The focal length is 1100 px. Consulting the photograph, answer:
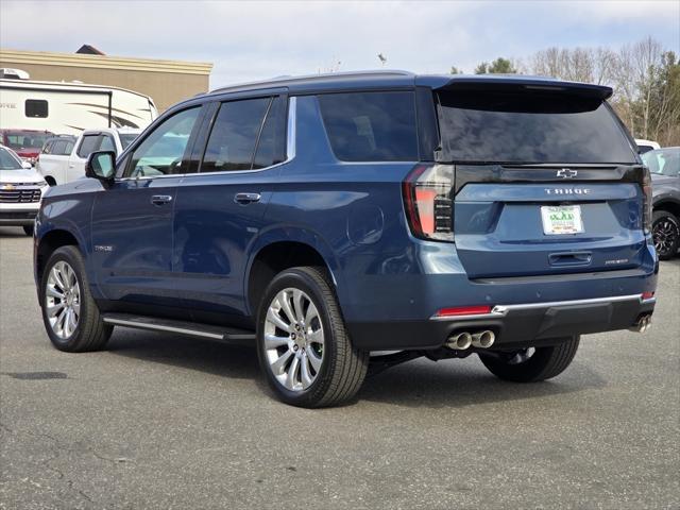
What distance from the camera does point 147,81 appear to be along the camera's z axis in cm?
5131

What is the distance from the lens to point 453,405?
6512 millimetres

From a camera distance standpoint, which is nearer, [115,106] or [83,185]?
[83,185]

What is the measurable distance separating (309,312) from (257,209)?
0.75 metres

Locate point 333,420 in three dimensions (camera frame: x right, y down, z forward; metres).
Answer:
(-0.04, 0.91, 6.07)

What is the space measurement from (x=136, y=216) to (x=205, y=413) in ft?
6.36

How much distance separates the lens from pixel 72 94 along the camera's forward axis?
3025 cm

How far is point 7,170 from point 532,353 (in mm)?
14876

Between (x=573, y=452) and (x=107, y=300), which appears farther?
(x=107, y=300)

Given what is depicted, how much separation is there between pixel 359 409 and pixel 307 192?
1.29 metres

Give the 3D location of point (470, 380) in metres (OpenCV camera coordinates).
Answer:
(0.87, 0.84, 7.31)

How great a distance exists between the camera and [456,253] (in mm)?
5668

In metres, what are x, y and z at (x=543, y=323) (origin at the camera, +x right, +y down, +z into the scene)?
(1.08, 0.36, 5.83)

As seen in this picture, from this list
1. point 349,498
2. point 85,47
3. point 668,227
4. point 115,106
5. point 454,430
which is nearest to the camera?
point 349,498

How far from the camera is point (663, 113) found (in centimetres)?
5503

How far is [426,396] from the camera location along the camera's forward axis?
6.73 meters

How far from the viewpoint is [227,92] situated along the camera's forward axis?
23.9 feet

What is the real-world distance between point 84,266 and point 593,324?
12.9 ft

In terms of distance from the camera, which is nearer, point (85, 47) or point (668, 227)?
point (668, 227)

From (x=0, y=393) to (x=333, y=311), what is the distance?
87.2 inches

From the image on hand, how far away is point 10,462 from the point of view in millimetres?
5184

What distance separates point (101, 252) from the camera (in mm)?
7961

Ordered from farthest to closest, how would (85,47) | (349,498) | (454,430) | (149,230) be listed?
(85,47), (149,230), (454,430), (349,498)
